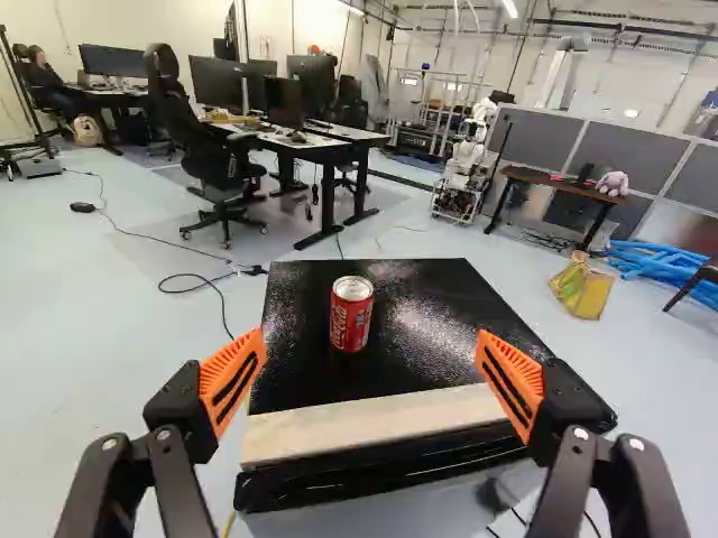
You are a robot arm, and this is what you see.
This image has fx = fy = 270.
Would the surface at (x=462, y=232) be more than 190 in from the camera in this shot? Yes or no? no
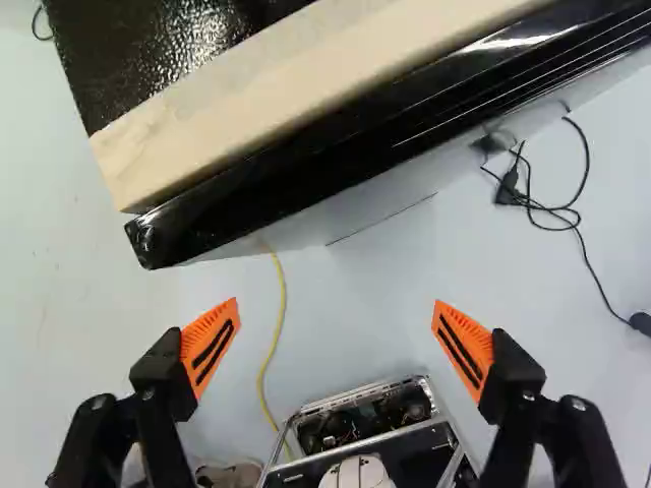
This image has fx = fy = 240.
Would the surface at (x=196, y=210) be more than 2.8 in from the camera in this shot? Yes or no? yes
